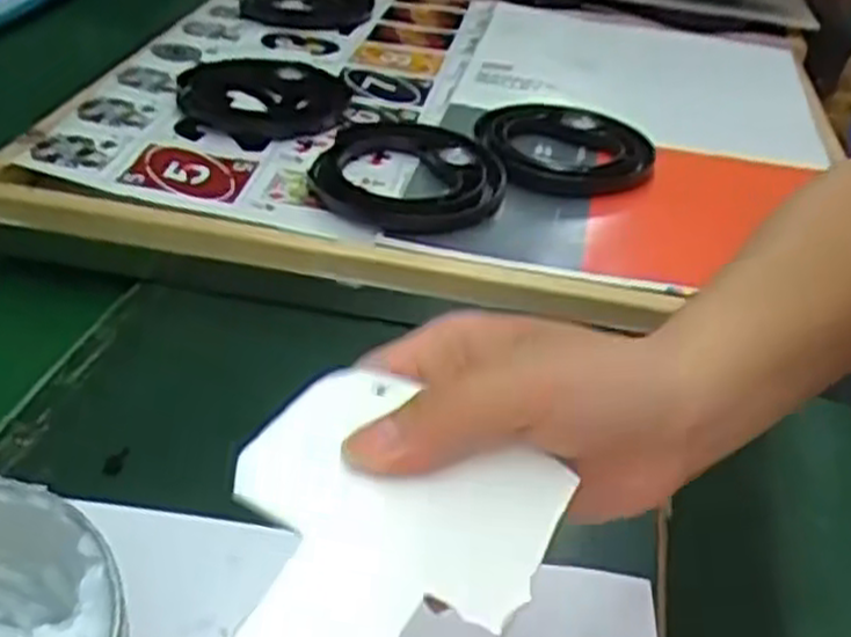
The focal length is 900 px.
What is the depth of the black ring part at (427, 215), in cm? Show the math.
Endpoints: (310, 166), (504, 194)
True size ≈ 13.4 cm
Size in the image = √((504 − 310)² + (194 − 166)²) = 196 px
Distance from the camera = focal length × true size / size in the image = 900 × 13.4 / 196 = 61.5 cm
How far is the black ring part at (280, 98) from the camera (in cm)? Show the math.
Endpoints: (176, 102), (349, 102)
True size ≈ 13.1 cm
Size in the image = 349 − 176 = 173 px
Distance from the camera = focal length × true size / size in the image = 900 × 13.1 / 173 = 68.2 cm
